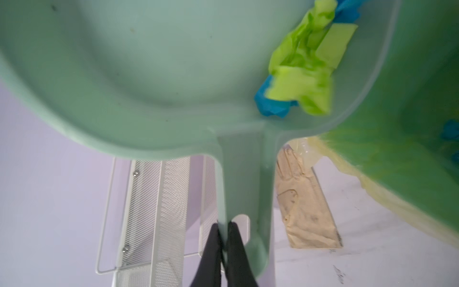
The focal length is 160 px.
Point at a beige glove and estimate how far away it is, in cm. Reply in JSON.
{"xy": [305, 198], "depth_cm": 40.9}
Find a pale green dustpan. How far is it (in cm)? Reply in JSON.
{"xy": [148, 74], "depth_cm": 7.0}
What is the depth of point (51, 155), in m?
0.330
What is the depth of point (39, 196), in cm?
31.2
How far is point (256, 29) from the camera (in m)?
0.085
